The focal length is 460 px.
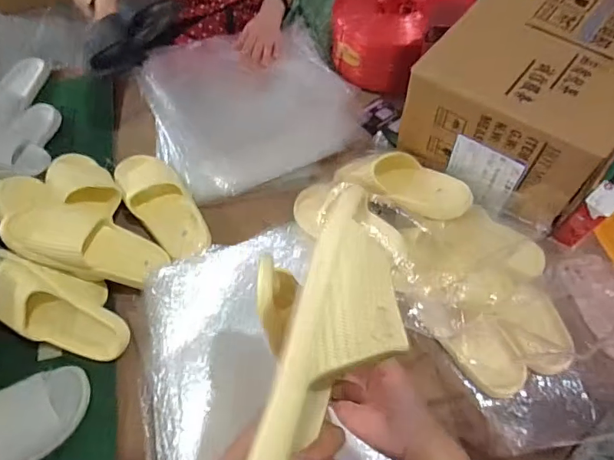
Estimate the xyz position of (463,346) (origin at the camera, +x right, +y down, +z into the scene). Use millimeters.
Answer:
(215, 161, 640)

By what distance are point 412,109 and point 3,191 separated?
0.651 m

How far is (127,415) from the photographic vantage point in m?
0.677

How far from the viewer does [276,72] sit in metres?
0.933

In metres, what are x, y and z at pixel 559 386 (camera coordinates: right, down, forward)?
(0.358, 0.223, 0.662)

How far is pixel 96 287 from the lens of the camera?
2.434ft

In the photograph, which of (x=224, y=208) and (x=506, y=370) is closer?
(x=506, y=370)

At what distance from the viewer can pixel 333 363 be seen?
28.3cm

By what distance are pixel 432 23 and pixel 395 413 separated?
23.82 inches

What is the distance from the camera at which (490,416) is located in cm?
59.1

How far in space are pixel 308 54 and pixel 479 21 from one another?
373mm

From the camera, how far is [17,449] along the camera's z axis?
60.5 cm

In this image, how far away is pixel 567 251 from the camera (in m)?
0.730

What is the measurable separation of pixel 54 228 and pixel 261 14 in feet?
2.139

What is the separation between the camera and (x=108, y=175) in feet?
2.778

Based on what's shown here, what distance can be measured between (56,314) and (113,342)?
0.298 ft

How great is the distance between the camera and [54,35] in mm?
1996

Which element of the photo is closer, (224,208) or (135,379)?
(135,379)

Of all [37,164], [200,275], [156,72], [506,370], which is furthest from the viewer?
[156,72]

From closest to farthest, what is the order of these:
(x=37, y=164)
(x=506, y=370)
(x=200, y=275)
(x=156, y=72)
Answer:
(x=506, y=370), (x=200, y=275), (x=37, y=164), (x=156, y=72)

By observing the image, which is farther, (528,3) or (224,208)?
(224,208)

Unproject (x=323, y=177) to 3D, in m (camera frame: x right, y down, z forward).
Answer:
(0.030, -0.096, 0.843)

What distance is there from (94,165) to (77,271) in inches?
8.91
